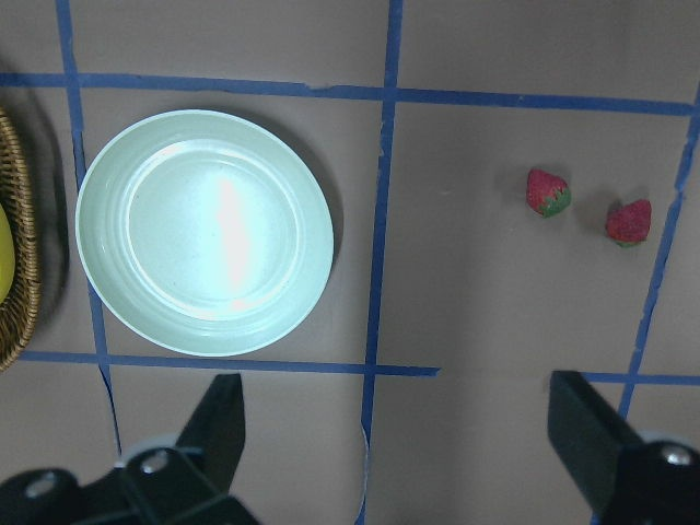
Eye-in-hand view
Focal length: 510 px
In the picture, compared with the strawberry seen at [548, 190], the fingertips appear lower.
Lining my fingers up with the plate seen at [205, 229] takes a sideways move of 14.1cm left.
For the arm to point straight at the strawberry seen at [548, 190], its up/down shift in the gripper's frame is 4.3cm up.
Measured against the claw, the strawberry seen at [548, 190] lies right.
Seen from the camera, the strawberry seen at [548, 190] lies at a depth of 38.4cm.
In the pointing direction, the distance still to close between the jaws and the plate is 25.9cm.
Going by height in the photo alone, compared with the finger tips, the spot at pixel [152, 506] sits lower.
